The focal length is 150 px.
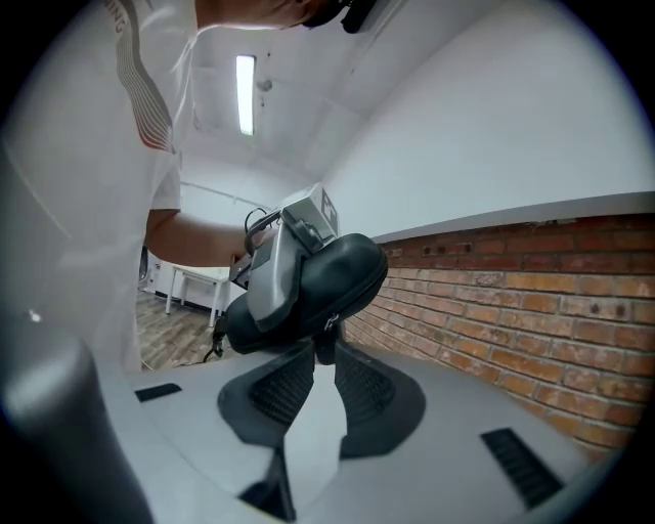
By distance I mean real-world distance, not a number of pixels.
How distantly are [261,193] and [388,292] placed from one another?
2.79 metres

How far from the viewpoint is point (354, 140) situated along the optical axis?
172.4cm

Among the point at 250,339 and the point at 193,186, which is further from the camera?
the point at 193,186

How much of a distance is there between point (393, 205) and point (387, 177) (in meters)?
0.26

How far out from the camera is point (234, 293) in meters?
2.42

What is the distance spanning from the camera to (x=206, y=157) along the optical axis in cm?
216.3

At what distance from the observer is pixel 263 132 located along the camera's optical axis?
2.01 metres

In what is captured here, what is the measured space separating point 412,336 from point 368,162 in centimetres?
132.0

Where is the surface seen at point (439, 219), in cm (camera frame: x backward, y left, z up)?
(-47.7, -41.5, 16.3)

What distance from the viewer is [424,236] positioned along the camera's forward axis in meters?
0.68

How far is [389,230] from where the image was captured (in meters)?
0.73

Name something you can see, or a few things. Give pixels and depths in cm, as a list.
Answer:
- case [329,276]: 10.5 cm

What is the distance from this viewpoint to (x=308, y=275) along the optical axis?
0.359ft

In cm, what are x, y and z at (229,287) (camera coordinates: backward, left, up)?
(-239.0, 164.7, -39.4)

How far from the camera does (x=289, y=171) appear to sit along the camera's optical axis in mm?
2771

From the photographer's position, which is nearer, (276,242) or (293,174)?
(276,242)

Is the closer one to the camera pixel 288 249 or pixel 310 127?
pixel 288 249

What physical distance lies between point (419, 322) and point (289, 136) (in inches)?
114.47
